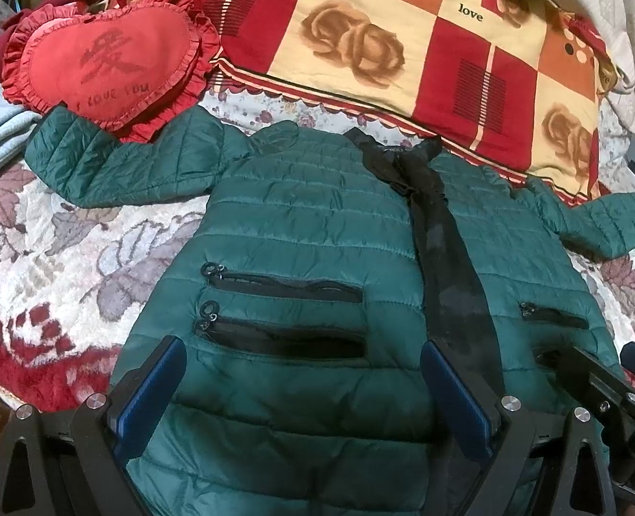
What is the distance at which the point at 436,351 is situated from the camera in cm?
9.8

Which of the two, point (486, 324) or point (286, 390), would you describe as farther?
point (486, 324)

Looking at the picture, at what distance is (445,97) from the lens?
45.9cm

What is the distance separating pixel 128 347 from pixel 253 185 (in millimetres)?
197

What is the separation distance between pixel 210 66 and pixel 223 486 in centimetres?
60.5

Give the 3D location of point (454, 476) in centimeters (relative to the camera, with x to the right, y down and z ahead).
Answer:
(8.4, 13.0, 12.6)

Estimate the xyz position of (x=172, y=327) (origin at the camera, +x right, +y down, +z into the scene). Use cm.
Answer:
(-9.8, 4.7, 17.9)

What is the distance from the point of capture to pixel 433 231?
0.267m

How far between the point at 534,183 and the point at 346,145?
32.3cm

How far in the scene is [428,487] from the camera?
12.1 centimetres

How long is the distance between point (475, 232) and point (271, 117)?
39.2cm

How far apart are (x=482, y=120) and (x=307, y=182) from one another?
1.368ft

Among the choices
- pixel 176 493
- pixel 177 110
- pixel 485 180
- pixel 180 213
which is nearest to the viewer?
pixel 176 493

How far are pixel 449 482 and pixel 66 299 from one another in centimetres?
35.6

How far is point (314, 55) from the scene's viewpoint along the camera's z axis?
17.65 inches

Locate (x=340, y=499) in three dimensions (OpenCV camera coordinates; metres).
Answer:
(0.014, 0.129, 0.119)

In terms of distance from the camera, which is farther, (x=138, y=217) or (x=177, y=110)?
(x=177, y=110)

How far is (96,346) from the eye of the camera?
18.6 centimetres

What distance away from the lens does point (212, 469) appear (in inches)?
4.93

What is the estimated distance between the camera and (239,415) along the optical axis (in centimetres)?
14.4

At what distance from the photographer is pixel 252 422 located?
14.2 cm

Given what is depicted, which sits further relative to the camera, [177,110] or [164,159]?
[177,110]

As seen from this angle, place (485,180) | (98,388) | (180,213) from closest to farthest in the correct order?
(98,388) → (180,213) → (485,180)
